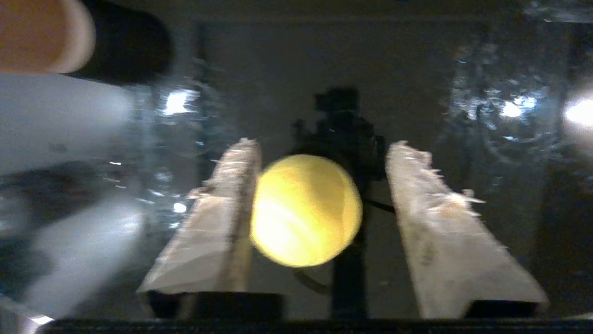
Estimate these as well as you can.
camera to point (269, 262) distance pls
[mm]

223mm

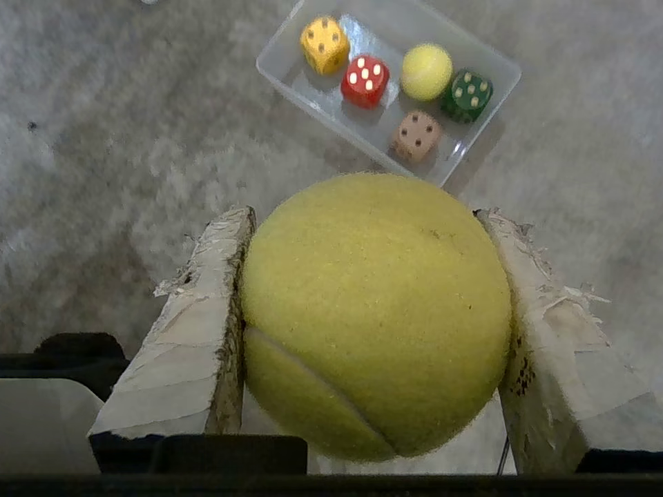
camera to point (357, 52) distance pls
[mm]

590mm

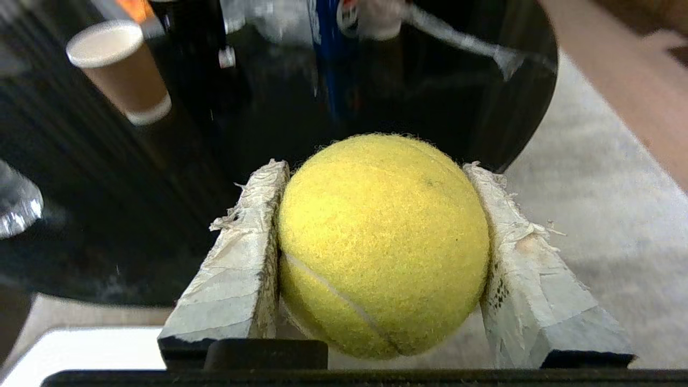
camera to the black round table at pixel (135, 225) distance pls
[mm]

348mm

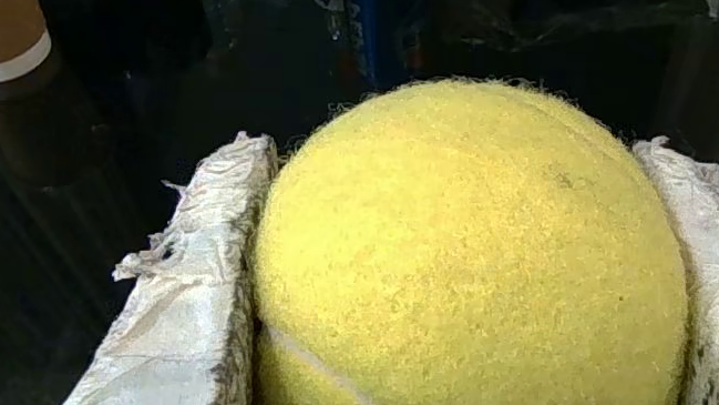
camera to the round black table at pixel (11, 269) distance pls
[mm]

368mm

